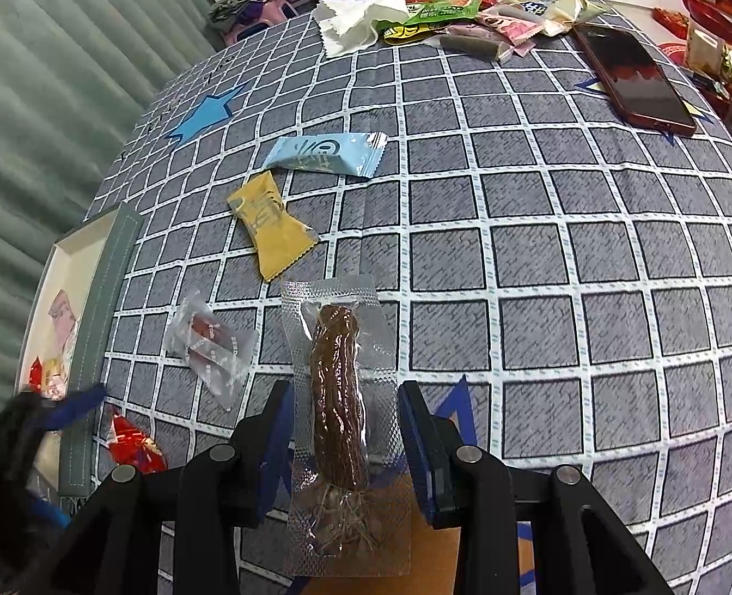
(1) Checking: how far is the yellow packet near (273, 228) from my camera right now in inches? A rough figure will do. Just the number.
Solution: 8
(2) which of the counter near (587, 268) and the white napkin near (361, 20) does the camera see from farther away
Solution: white napkin
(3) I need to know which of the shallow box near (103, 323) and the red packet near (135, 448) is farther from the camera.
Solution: shallow box
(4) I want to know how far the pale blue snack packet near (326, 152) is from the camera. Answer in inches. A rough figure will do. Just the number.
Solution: 8
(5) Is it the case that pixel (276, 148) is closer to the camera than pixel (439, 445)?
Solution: no
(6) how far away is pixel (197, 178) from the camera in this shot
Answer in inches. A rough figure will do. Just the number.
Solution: 11
